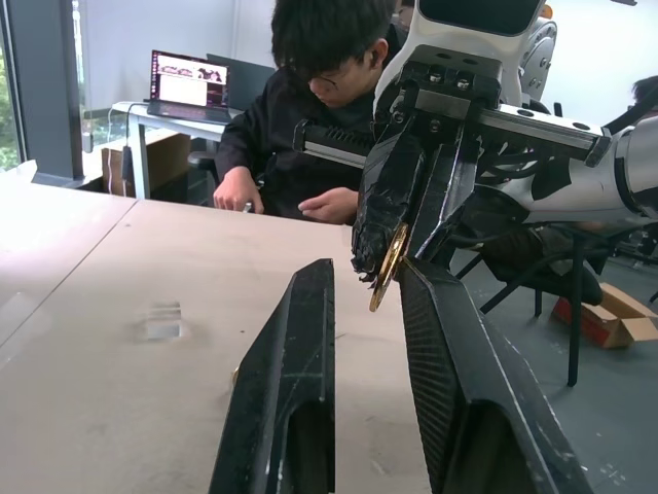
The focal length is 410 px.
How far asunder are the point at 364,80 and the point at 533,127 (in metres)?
0.754

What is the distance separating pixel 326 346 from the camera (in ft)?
0.212

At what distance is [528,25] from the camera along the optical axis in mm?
148

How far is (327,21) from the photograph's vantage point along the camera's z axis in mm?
747

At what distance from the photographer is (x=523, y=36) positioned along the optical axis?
0.152 meters

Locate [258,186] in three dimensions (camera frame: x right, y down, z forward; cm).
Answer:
(-17.6, -14.7, 97.0)

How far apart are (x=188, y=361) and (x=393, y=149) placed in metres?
0.274

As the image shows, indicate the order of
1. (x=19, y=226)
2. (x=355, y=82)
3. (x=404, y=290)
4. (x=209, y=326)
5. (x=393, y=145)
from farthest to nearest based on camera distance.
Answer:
(x=355, y=82) → (x=19, y=226) → (x=209, y=326) → (x=393, y=145) → (x=404, y=290)

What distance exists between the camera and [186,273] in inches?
17.92

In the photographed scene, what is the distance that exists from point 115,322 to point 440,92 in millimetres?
336

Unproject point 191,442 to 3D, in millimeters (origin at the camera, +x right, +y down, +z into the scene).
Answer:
(-94, 129, 268)

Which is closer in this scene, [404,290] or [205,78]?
[404,290]

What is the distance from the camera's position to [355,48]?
30.67 inches

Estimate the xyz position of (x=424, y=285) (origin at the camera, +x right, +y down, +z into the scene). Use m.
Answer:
(0.018, 0.007, 0.080)

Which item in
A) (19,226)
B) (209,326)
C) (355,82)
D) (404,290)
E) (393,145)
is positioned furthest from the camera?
(355,82)

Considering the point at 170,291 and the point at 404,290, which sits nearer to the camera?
the point at 404,290

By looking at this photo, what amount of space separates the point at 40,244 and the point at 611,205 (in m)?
0.546

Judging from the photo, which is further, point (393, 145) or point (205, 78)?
point (205, 78)

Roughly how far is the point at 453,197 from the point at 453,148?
0.029m

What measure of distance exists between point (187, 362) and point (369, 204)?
0.276m

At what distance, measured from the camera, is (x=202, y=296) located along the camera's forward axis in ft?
1.372

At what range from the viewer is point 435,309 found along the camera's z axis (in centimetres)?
7.1

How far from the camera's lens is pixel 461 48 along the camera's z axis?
0.525 ft
